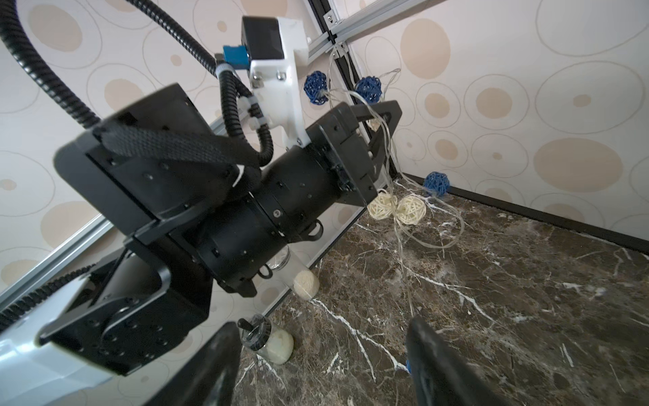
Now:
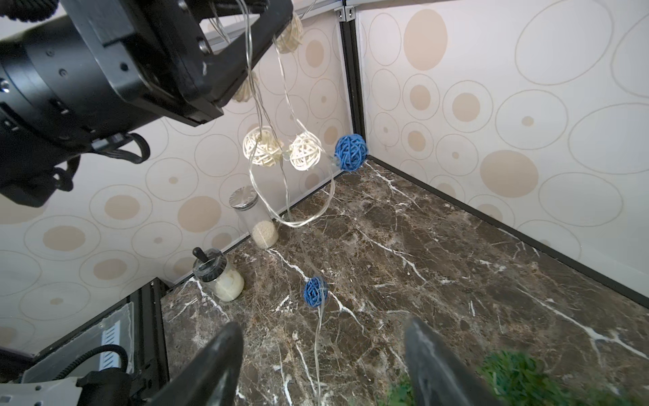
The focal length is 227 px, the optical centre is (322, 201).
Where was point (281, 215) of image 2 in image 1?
[319, 260]
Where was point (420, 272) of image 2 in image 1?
[484, 309]
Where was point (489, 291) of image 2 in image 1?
[588, 327]
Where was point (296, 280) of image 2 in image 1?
[343, 334]
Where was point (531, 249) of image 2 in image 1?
[640, 256]
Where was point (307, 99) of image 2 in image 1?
hidden
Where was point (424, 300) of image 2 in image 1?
[495, 347]
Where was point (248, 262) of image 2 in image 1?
[295, 316]
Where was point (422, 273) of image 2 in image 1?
[486, 310]
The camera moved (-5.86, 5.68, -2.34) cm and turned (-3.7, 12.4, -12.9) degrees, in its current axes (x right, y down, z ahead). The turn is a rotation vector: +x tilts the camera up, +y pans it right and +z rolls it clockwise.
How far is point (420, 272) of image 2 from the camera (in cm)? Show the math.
Match in image 1: (484, 309)
Lens distortion: small, but non-square pixels can throw off triangulation
Depth ~ 47.3 cm
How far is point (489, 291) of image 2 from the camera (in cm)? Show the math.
Match in image 1: (588, 327)
Lens distortion: small, but non-square pixels can throw off triangulation
Depth ~ 42.1 cm
